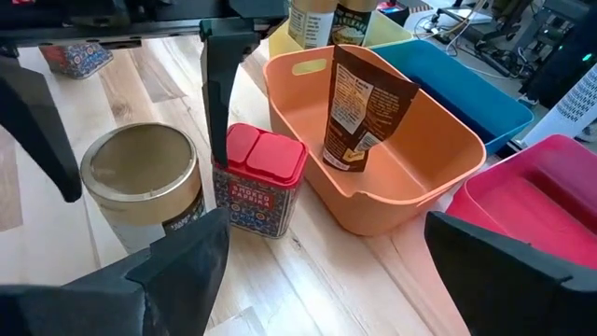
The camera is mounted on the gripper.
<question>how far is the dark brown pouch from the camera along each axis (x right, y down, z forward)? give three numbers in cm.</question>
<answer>[5.1, -5.6, 27.3]</answer>
